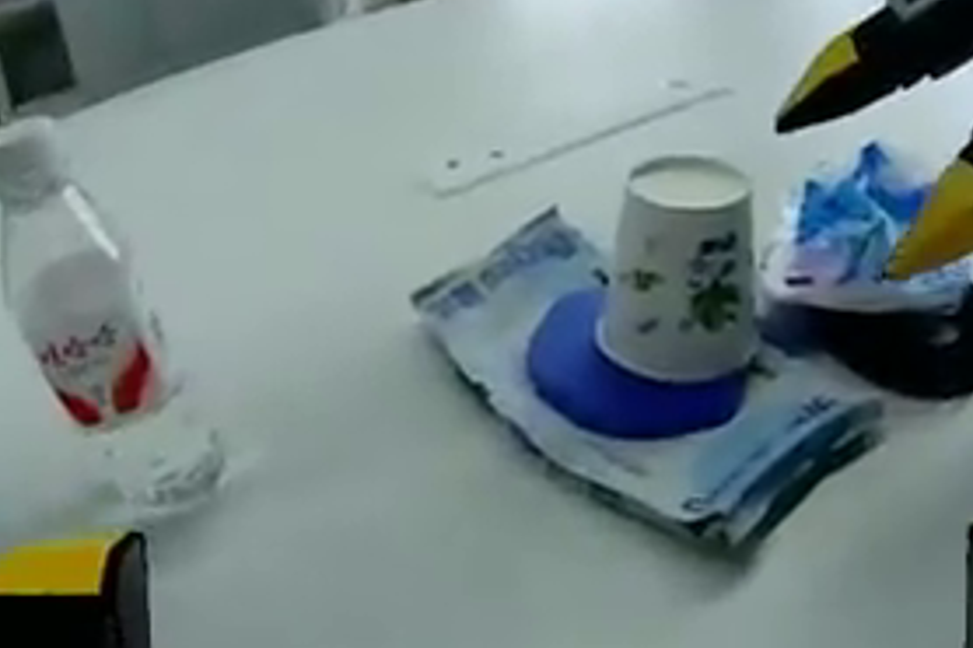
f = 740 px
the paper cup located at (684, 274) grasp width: 0.058 m.
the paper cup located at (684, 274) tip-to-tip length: 0.095 m.
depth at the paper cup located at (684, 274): 0.291 m.
